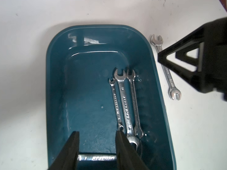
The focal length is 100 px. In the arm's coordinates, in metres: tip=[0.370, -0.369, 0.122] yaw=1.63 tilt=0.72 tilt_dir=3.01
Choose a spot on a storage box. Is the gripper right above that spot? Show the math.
Storage box: at (87, 89)
Spot straight below the gripper: (89, 118)
Offset right in the image ≈ -0.004 m
Offset up in the image ≈ 0.049 m
Image right, in the arm's axes = (cos(yaw), sin(yaw)) = (cos(1.63), sin(1.63)) = (-0.059, 0.998)
Image up, in the arm's axes = (-sin(yaw), cos(yaw)) = (-0.998, -0.059)
Move = offset right × image right + offset up × image up = -0.004 × (-0.059, 0.998) + 0.049 × (-0.998, -0.059) = (-0.049, -0.007) m
New position = tip + move = (0.370, -0.369) + (-0.049, -0.007) = (0.321, -0.376) m
Distance to move = √((-0.049)² + (-0.007)²) = 0.049 m
Lined up (within 0.02 m)? 0.049 ≥ 0.02, so no
